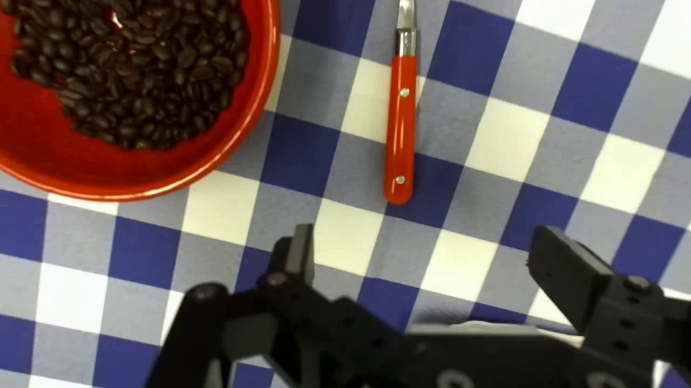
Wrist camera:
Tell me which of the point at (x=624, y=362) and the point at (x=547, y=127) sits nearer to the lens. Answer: point at (x=624, y=362)
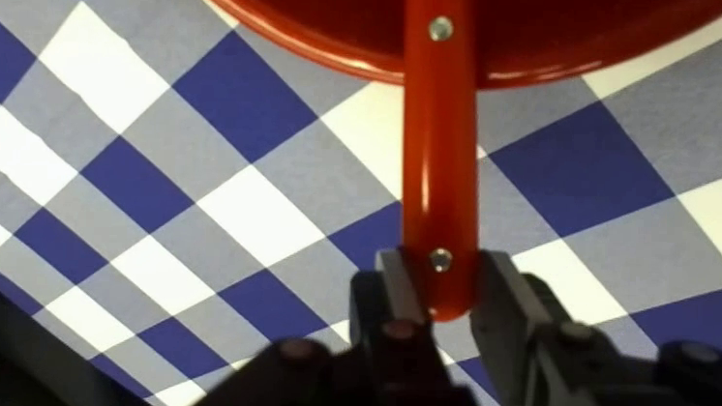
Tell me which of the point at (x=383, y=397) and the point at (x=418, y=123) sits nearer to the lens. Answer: point at (x=383, y=397)
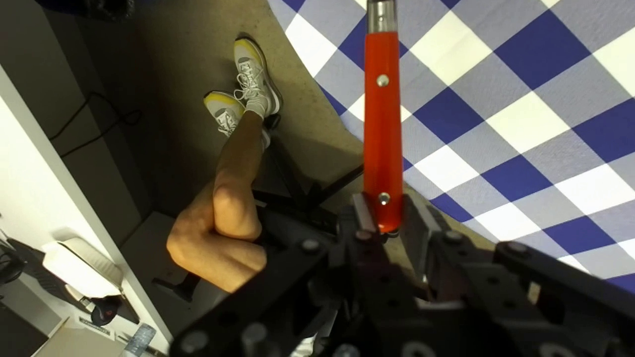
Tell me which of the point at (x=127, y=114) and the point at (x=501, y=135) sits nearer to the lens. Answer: point at (x=501, y=135)
